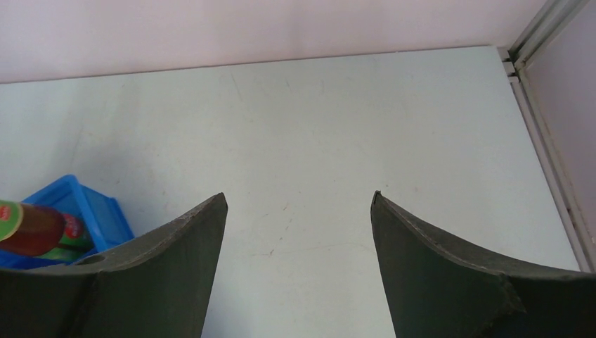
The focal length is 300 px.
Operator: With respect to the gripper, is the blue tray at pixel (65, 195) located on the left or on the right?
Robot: For the blue tray at pixel (65, 195), it's left.
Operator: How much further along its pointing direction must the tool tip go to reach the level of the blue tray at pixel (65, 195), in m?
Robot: 0.120 metres along the approach axis.
